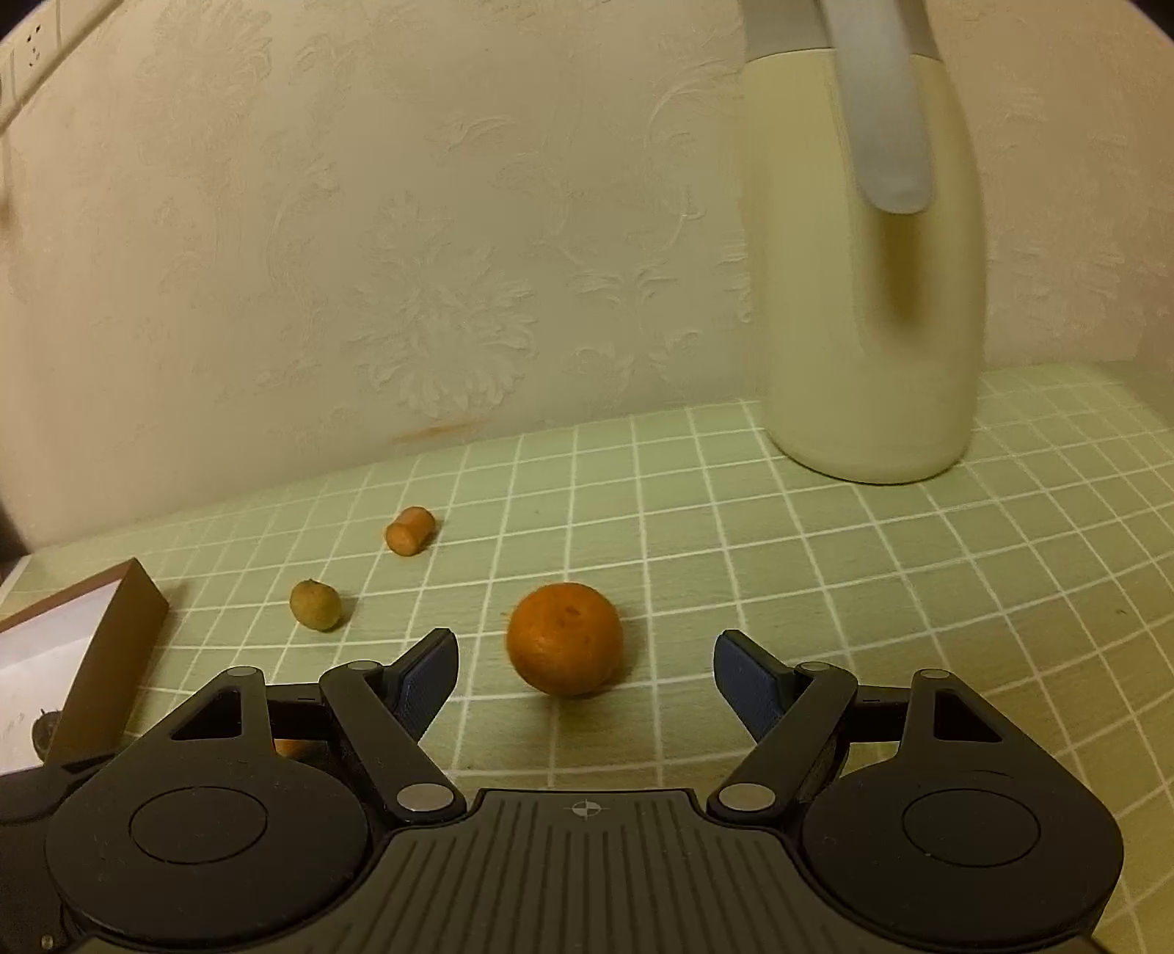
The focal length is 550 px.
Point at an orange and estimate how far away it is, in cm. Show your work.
Location: (564, 637)
Edge pixels: (506, 639), (622, 639)
Span in the image = 622 − 506 = 116 px
Actual span ≈ 4.1 cm
Depth = focal length × actual span ÷ span in the image = 550 × 4.1 ÷ 116 = 19.4 cm
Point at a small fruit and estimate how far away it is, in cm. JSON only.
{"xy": [315, 604], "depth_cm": 24.5}
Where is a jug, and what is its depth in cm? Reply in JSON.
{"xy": [874, 97], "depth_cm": 12.3}
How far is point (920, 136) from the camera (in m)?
0.124
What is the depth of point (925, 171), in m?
0.129
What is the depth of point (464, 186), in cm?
29.9
